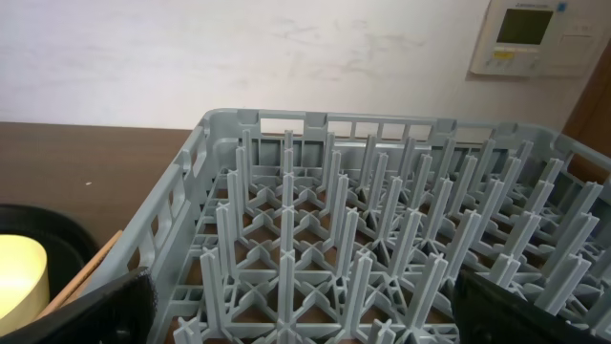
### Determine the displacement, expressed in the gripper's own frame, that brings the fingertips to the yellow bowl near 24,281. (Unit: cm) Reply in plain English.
Using the gripper's own axes, the move from the fingertips to the yellow bowl near 24,281 is 22 centimeters left, 11 centimeters down and 11 centimeters forward.

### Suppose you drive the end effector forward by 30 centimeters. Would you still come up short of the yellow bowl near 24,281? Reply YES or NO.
NO

